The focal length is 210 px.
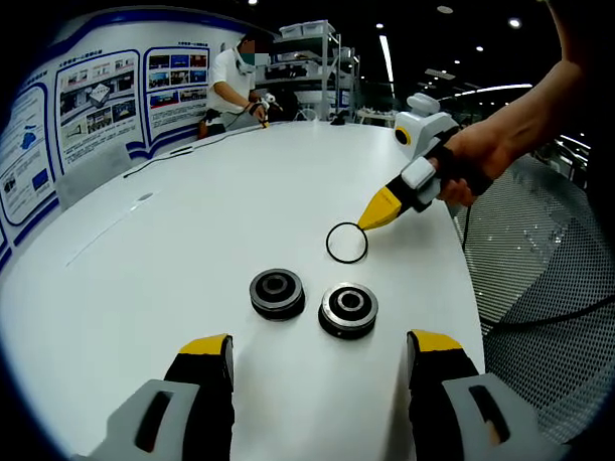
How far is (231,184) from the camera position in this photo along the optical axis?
1.296 feet

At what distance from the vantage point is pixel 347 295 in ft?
0.490

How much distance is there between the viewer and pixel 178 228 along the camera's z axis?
267mm

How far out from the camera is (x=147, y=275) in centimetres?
18.9

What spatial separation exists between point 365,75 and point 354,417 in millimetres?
6213

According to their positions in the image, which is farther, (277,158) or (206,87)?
(206,87)

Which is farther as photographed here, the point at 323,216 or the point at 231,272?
the point at 323,216

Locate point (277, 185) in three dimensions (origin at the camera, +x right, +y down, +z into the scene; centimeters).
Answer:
(-5.5, -8.1, 37.9)

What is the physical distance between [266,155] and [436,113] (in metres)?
0.483

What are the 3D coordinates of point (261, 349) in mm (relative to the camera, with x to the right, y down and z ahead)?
(-34, 84, 132)

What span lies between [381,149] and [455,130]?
0.520 meters

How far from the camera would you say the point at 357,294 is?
0.490 ft

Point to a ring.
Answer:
(329, 243)

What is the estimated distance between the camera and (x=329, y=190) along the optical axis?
357 mm

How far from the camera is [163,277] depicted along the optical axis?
0.617 feet

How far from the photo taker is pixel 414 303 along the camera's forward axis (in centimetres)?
16.1

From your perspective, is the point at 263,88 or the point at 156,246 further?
the point at 263,88

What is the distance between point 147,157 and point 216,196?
7.015 ft
